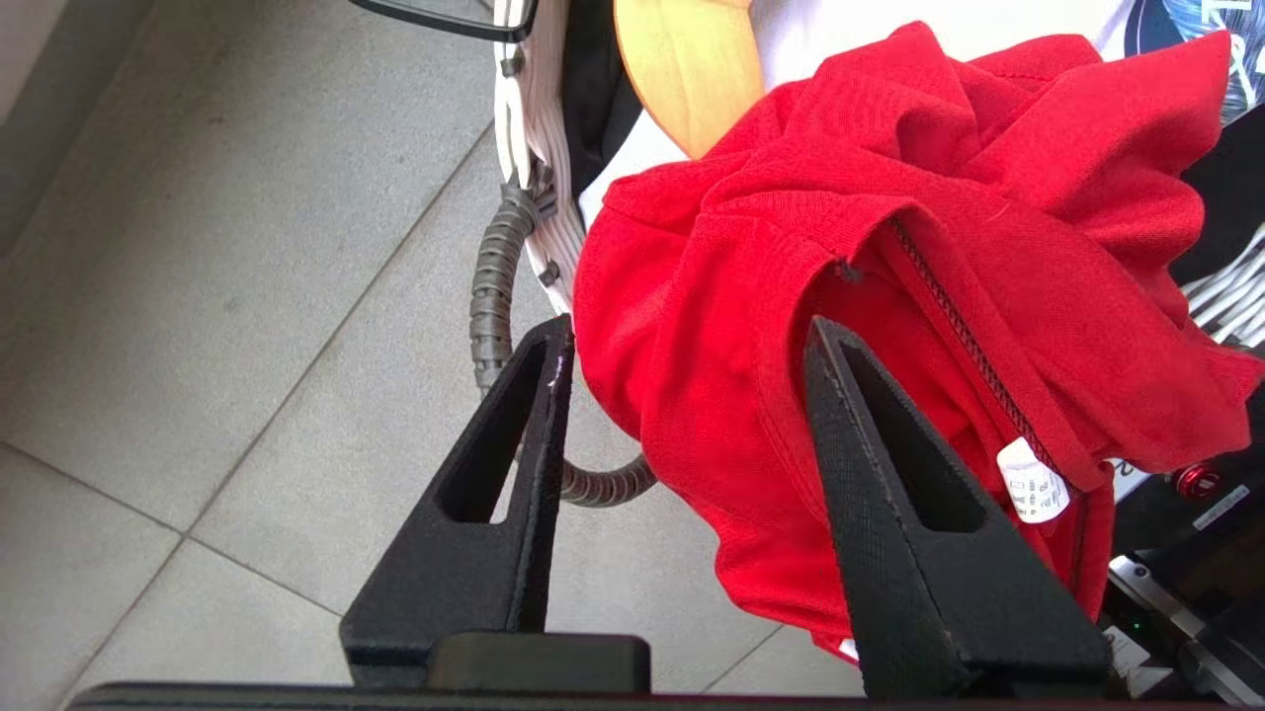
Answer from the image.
<question>Cutting the print down the middle and keeping only the right piece, would you still have most of the red garment at <969, 176>?</question>
<answer>yes</answer>
<question>Which way, left or right, should you tell someone standing behind the camera and facing the same way to turn so the red garment at <969, 176> is straight ahead?</question>
<answer>right</answer>
